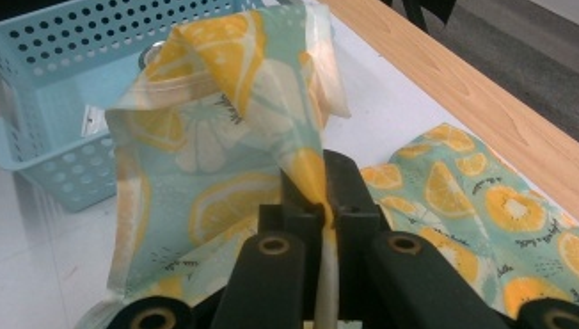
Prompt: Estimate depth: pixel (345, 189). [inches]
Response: About 3.5in.

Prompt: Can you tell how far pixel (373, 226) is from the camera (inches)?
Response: About 3.1in.

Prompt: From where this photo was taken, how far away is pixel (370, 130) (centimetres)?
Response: About 39.4cm.

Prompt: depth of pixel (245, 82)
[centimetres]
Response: About 9.9cm.

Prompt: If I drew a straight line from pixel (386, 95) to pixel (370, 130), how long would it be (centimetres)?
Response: About 5.6cm.

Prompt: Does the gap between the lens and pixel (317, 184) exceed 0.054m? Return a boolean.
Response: True

